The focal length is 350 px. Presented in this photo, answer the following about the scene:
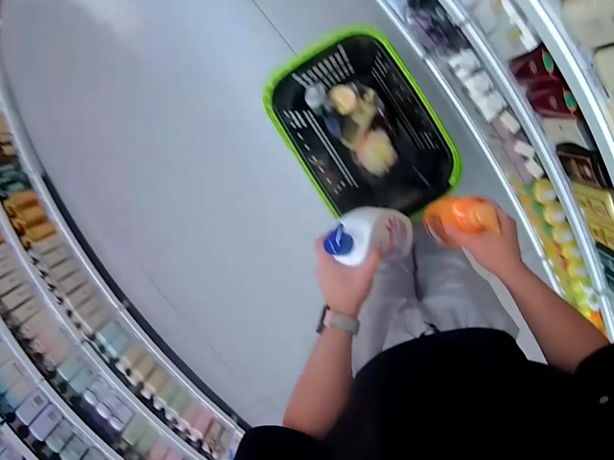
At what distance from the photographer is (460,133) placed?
45.75 inches

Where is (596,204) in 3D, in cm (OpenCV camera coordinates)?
(66.3, -5.1, 60.9)

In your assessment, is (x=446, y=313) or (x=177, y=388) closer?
(x=446, y=313)

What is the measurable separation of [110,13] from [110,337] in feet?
4.775

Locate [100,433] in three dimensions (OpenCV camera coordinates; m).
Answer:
(-0.878, 0.836, 1.088)

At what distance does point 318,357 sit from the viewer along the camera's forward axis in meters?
0.467

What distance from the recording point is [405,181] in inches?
47.65

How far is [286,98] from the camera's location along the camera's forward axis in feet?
3.280

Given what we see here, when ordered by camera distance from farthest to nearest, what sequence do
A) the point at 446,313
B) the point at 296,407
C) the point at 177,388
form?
1. the point at 177,388
2. the point at 446,313
3. the point at 296,407

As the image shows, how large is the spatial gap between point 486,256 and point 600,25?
1.249ft

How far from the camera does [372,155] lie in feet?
3.705

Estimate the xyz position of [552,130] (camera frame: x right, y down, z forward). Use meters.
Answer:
(0.563, -0.229, 0.646)

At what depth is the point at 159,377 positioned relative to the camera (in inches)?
57.72

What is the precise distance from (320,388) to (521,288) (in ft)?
1.039

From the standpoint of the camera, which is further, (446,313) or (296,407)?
(446,313)

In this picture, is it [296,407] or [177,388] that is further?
[177,388]

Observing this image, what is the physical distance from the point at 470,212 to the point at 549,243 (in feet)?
2.550

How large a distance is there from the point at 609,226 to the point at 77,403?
6.153 ft

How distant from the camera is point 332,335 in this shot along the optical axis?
19.23 inches

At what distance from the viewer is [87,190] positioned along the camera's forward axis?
4.757 feet

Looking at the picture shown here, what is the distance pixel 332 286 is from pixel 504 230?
278 millimetres

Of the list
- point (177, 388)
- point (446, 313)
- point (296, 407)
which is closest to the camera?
point (296, 407)

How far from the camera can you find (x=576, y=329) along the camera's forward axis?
0.366 metres
